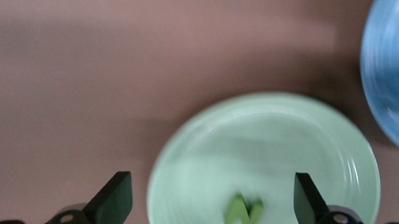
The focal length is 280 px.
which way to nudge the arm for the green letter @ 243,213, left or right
It's right for the green letter @ 243,213.
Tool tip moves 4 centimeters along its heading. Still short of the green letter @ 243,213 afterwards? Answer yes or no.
yes
